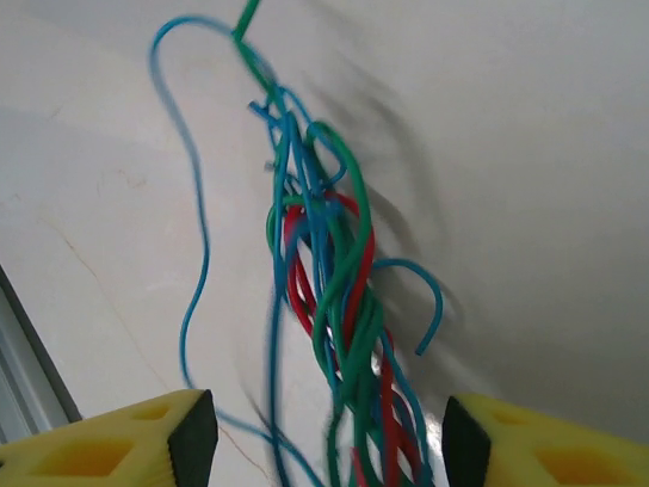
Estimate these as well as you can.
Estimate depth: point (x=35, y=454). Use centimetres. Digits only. 7
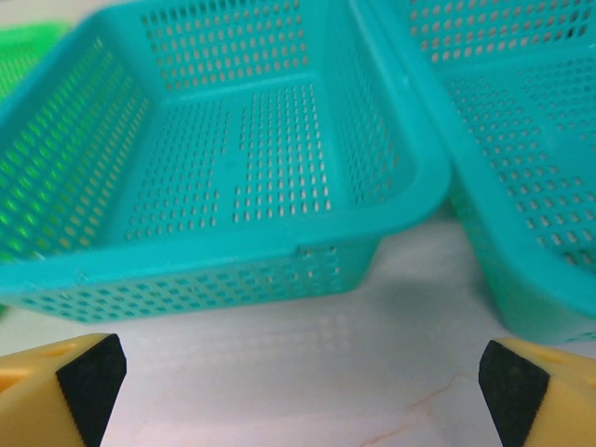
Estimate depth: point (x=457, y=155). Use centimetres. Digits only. 14
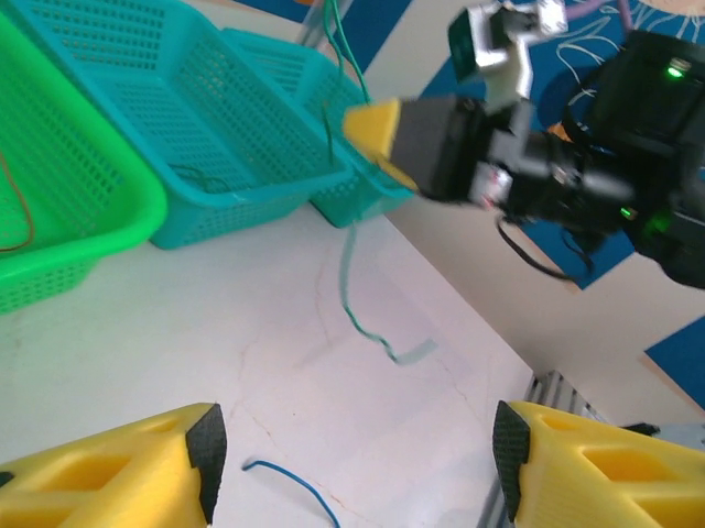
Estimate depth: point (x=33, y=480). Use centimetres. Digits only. 6
